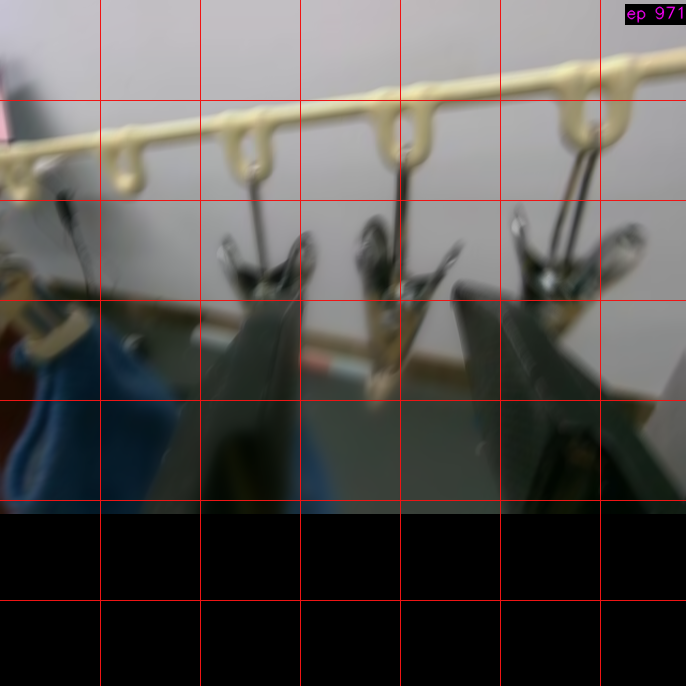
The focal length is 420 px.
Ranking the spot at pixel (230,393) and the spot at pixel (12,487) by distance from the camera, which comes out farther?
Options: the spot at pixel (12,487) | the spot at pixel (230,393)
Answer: the spot at pixel (12,487)
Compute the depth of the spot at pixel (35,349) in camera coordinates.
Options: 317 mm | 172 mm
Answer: 172 mm
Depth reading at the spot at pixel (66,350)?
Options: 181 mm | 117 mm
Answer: 181 mm
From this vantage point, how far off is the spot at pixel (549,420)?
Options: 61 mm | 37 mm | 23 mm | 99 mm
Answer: 61 mm
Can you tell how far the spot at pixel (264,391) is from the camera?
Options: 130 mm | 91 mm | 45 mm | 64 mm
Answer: 64 mm
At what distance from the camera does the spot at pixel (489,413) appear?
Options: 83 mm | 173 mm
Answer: 83 mm
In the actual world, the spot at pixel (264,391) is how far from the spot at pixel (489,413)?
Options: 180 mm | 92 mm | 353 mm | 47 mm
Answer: 47 mm
